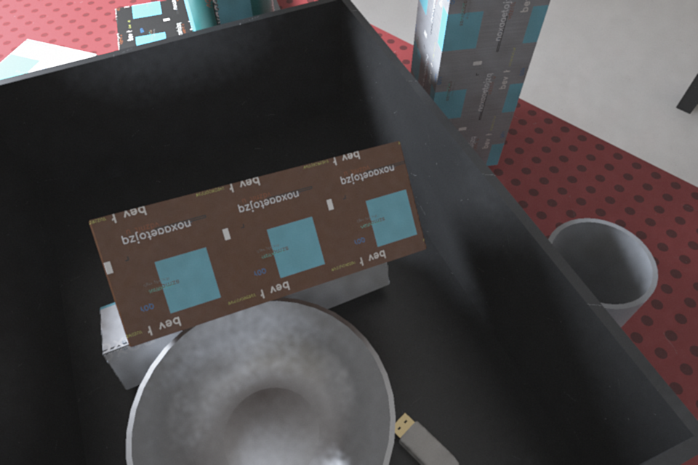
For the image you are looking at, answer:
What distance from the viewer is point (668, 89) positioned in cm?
196.4

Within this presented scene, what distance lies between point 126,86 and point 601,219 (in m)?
0.411

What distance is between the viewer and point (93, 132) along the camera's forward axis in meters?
0.437

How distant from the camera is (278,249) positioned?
0.885ft

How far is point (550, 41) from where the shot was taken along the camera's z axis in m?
2.139

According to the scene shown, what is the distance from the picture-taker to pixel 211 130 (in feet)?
1.596

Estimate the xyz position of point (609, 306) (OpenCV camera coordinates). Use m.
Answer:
(0.151, 0.043, 0.305)

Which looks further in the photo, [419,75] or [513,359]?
[419,75]

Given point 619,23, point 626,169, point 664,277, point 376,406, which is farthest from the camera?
point 619,23

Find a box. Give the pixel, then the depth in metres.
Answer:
(256, 240), 0.266 metres

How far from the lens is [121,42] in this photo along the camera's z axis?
578 millimetres

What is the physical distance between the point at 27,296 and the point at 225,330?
0.129 m

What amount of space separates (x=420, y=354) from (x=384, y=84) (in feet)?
0.686

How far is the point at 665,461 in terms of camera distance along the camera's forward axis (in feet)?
0.744

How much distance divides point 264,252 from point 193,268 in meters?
0.035

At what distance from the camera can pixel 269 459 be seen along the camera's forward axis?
1.085ft

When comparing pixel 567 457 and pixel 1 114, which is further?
pixel 1 114

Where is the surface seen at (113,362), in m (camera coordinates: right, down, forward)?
(-0.150, 0.082, 0.335)
